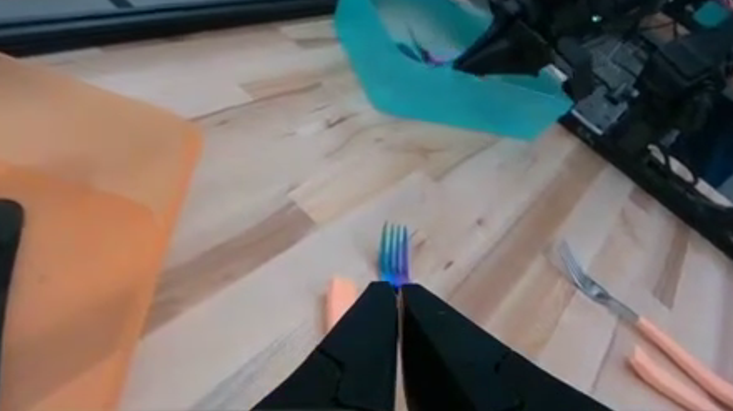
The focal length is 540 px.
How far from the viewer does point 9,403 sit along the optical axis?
0.737 feet

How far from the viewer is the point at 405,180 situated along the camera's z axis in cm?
47.9

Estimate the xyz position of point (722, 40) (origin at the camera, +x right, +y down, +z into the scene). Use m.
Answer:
(0.408, -0.189, 0.632)

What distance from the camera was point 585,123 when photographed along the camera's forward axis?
0.73m

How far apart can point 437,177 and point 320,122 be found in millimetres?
119

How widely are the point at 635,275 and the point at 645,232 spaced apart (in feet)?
0.34

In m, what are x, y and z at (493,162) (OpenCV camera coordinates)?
(0.133, -0.045, 0.575)

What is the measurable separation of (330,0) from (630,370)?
0.50 m

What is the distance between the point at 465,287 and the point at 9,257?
0.988ft

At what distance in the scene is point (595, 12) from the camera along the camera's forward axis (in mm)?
516

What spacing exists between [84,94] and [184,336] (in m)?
0.14

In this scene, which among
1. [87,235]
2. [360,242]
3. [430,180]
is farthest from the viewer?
[430,180]

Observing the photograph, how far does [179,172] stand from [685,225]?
2.110 ft

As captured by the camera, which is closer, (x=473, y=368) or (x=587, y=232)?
(x=473, y=368)

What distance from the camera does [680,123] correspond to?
0.67 meters

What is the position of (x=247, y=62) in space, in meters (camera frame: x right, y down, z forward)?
(-0.110, -0.132, 0.495)

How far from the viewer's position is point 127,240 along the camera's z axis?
30.7 cm

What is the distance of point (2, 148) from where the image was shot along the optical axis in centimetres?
30.4

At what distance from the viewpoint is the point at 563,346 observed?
0.42 meters

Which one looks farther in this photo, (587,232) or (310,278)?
(587,232)

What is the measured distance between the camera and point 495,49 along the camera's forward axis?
1.819 ft

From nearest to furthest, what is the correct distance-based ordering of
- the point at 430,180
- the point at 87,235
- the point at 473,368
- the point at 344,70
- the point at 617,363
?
the point at 473,368 → the point at 87,235 → the point at 617,363 → the point at 430,180 → the point at 344,70

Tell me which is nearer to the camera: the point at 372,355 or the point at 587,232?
the point at 372,355
